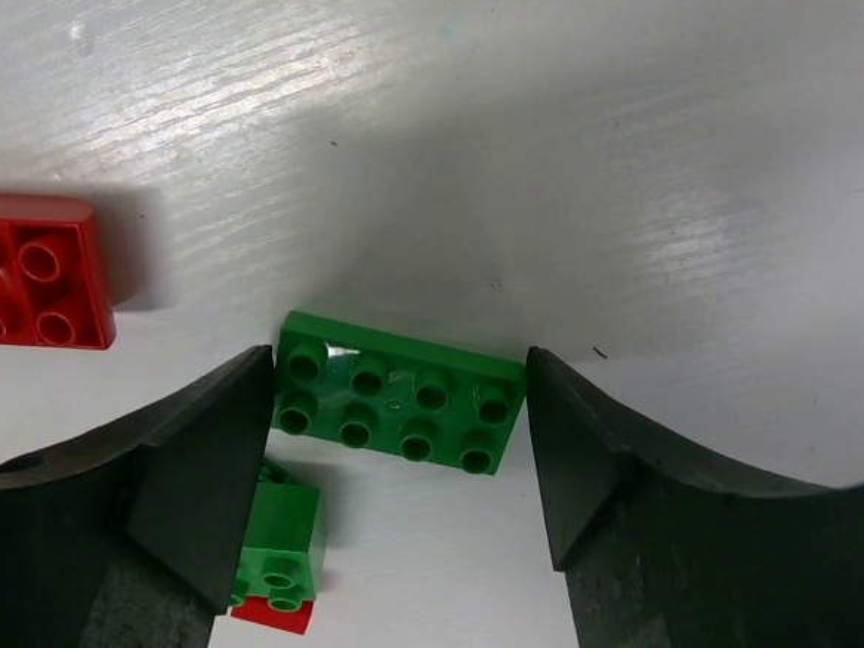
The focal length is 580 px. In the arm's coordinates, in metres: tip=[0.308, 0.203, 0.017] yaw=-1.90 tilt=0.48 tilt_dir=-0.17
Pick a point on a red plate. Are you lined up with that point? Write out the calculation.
Red plate: at (17, 286)
Going straight down, the gripper lands at: (398, 363)
Error right in the image ≈ -0.083 m
Error up in the image ≈ 0.027 m
Image right, in the arm's axes = (cos(yaw), sin(yaw)) = (cos(-1.90), sin(-1.90)) = (-0.323, -0.946)
Image up, in the arm's axes = (-sin(yaw), cos(yaw)) = (0.946, -0.323)
Move = error right * image right + error up * image up = -0.083 * (-0.323, -0.946) + 0.027 * (0.946, -0.323) = (0.052, 0.070) m
New position = tip + move = (0.308, 0.203) + (0.052, 0.070) = (0.360, 0.273) m
Length of the move = sqrt(0.052^2 + 0.070^2) = 0.087 m
Lined up (within 0.02 m)? 0.087 >= 0.02, so no
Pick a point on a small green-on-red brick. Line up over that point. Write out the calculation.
Small green-on-red brick: at (278, 567)
Going straight down, the gripper lands at: (398, 363)
Error right in the image ≈ -0.029 m
Error up in the image ≈ -0.049 m
Image right, in the arm's axes = (cos(yaw), sin(yaw)) = (cos(-1.90), sin(-1.90)) = (-0.323, -0.946)
Image up, in the arm's axes = (-sin(yaw), cos(yaw)) = (0.946, -0.323)
Move = error right * image right + error up * image up = -0.029 * (-0.323, -0.946) + (-0.049) * (0.946, -0.323) = (-0.037, 0.043) m
New position = tip + move = (0.308, 0.203) + (-0.037, 0.043) = (0.271, 0.246) m
Length of the move = sqrt((-0.037)^2 + 0.043^2) = 0.057 m
Already lined up (within 0.02 m)? 0.057 >= 0.02, so no
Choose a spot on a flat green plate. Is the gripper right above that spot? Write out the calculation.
Flat green plate: at (397, 412)
Going straight down, the gripper lands at: (398, 363)
Error right in the image ≈ 0.000 m
Error up in the image ≈ -0.010 m
Image right, in the arm's axes = (cos(yaw), sin(yaw)) = (cos(-1.90), sin(-1.90)) = (-0.323, -0.946)
Image up, in the arm's axes = (-sin(yaw), cos(yaw)) = (0.946, -0.323)
Move = error right * image right + error up * image up = 0.000 * (-0.323, -0.946) + (-0.010) * (0.946, -0.323) = (-0.009, 0.003) m
New position = tip + move = (0.308, 0.203) + (-0.009, 0.003) = (0.299, 0.206) m
Length of the move = sqrt((-0.009)^2 + 0.003^2) = 0.009 m
Lined up (within 0.02 m)? 0.009 < 0.02, so yes
